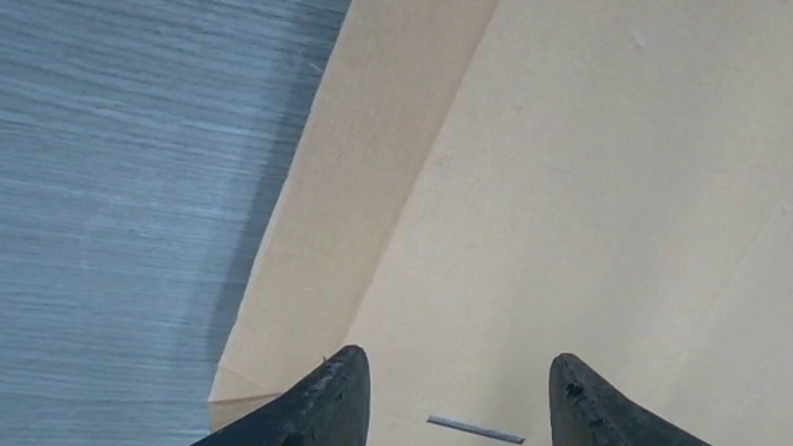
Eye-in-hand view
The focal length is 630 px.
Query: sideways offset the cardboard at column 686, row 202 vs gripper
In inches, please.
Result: 4.4 inches to the right
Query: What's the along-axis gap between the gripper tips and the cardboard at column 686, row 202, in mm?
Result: about 147 millimetres
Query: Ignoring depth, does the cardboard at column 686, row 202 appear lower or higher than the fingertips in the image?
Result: higher
